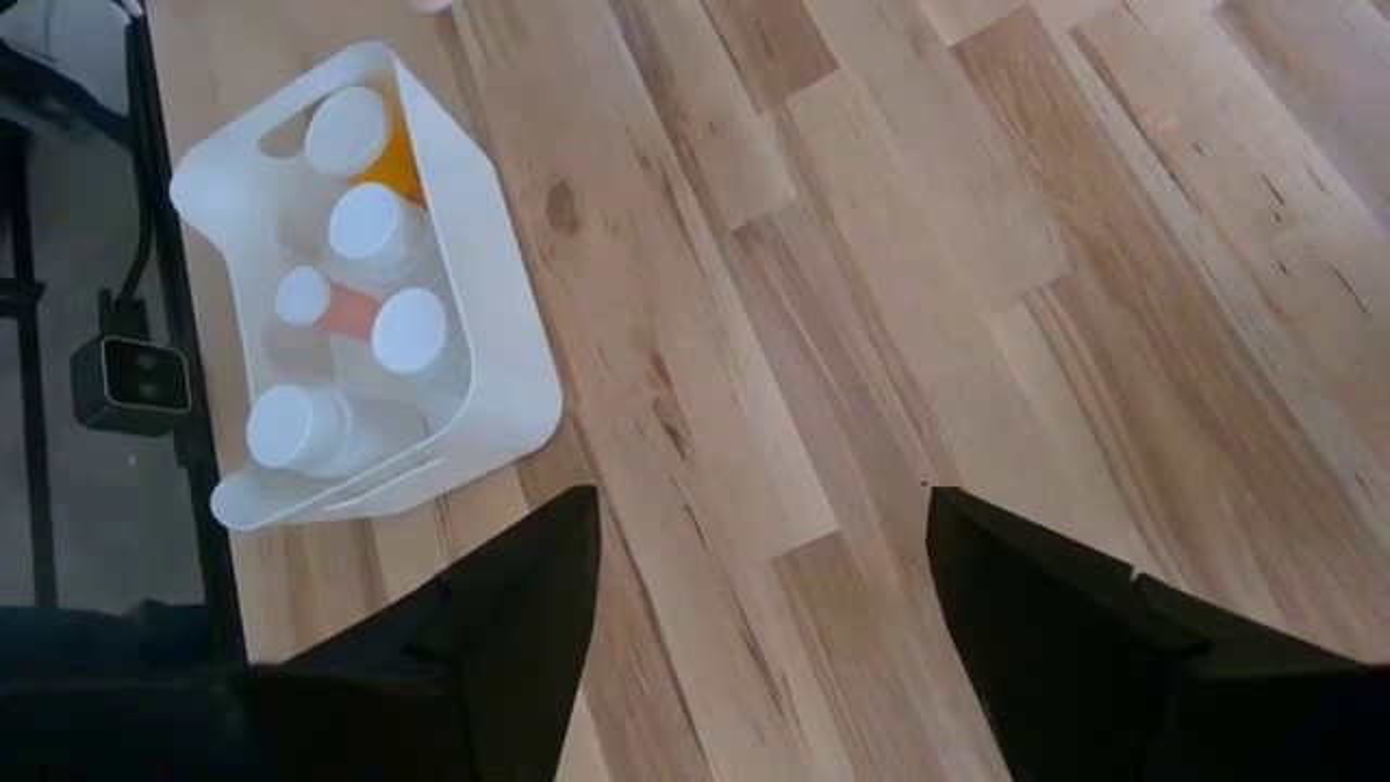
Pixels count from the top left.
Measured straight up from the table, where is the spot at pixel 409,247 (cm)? 6.5 cm
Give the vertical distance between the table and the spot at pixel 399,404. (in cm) 3.0 cm
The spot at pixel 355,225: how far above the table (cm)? 7.5 cm
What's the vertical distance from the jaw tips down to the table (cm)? 18.7 cm
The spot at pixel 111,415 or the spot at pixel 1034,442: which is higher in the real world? the spot at pixel 111,415
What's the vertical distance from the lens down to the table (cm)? 29.5 cm
